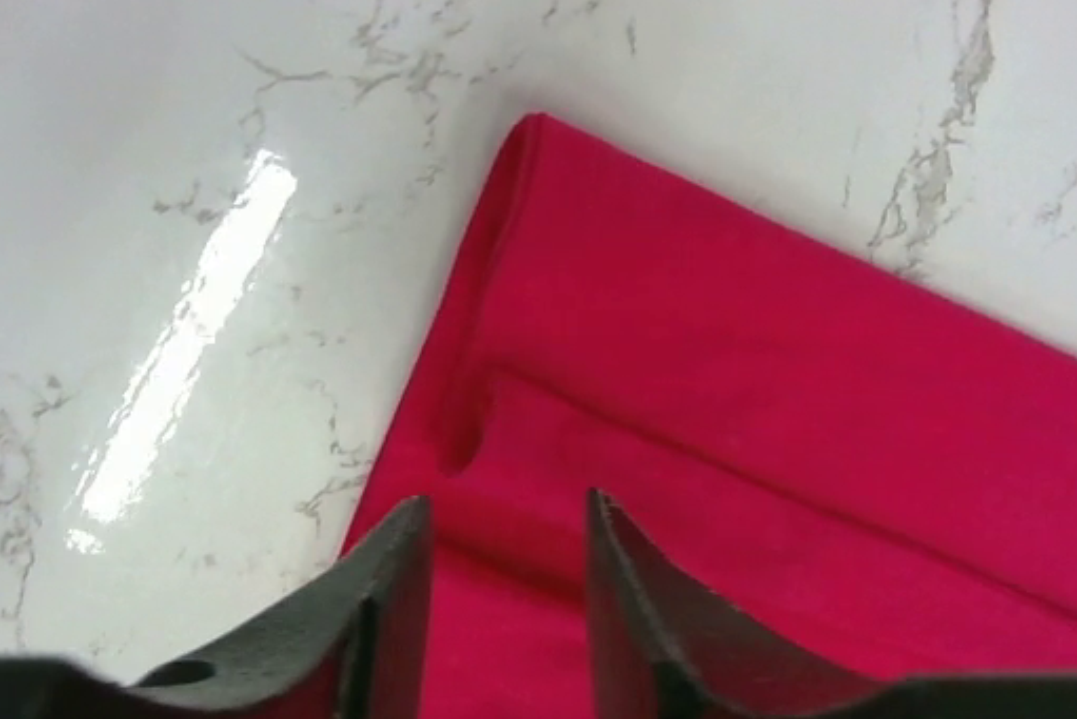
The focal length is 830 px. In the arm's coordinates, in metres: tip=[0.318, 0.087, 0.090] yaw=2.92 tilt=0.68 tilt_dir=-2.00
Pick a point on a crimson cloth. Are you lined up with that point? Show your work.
Crimson cloth: pixel (903, 479)
Going straight down, the gripper lands at: (461, 424)
Error right in the image ≈ 0.136 m
Error up in the image ≈ -0.025 m
Image right, in the arm's axes = (cos(yaw), sin(yaw)) = (cos(2.92), sin(2.92)) = (-0.976, 0.220)
Image up, in the arm's axes = (-sin(yaw), cos(yaw)) = (-0.220, -0.976)
Move = error right × image right + error up × image up = 0.136 × (-0.976, 0.220) + (-0.025) × (-0.220, -0.976) = (-0.127, 0.054) m
Goal = tip + move = (0.318, 0.087) + (-0.127, 0.054) = (0.191, 0.141) m
Length of the move = √((-0.127)² + 0.054²) = 0.138 m
Lined up (within 0.02 m)? 0.138 ≥ 0.02, so no
